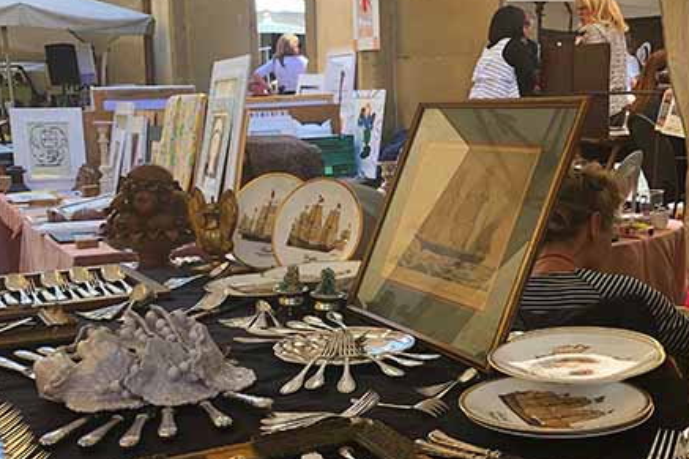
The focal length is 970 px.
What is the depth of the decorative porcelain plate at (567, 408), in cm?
117.5
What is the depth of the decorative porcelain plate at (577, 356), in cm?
127.3
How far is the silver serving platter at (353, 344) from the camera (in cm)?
154.2
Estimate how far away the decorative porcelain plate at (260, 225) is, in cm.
238.9
